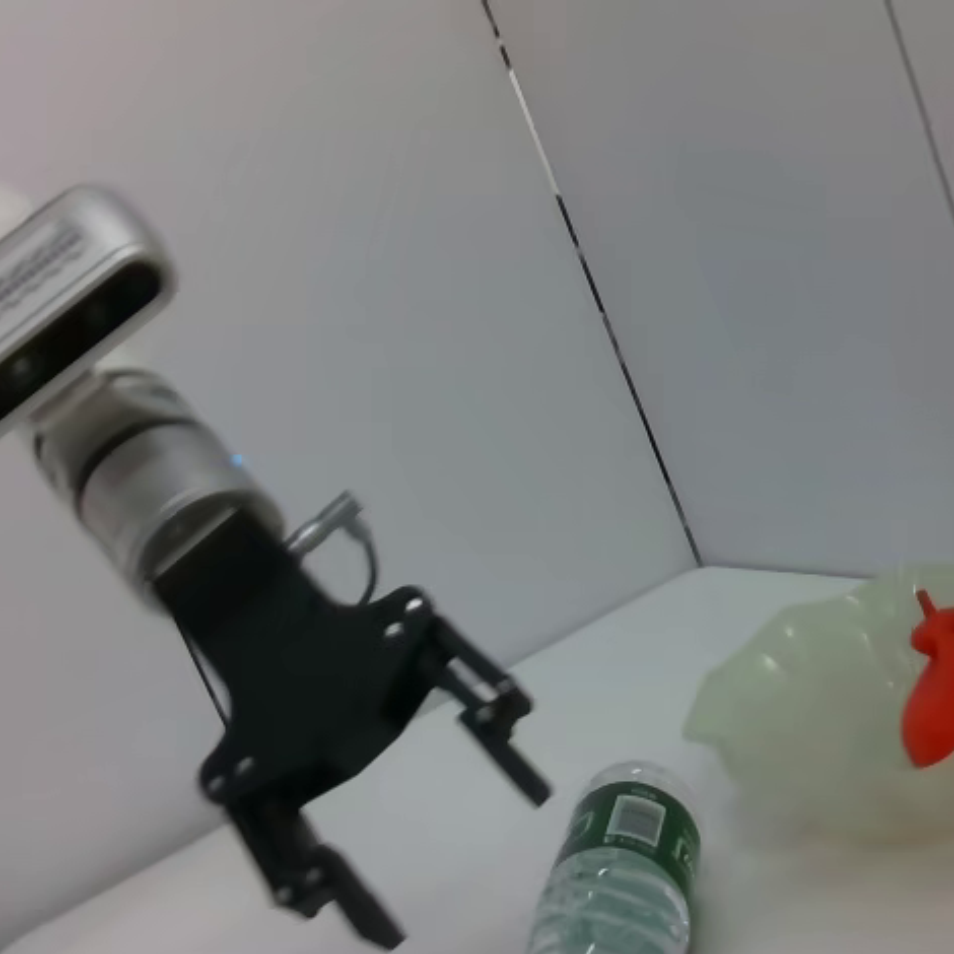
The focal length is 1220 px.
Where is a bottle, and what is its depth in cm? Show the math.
Position in the image: (614, 904)
Edges: (554, 863), (693, 880)
Span in the image = sqrt((693 - 554)^2 + (880 - 863)^2) = 140 px
Real span: about 5.6 cm
Depth = focal length * real span / span in the image = 1220 * 5.6 / 140 = 48.8 cm
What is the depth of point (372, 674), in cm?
40.9
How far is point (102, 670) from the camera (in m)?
0.864
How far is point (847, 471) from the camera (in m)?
0.829
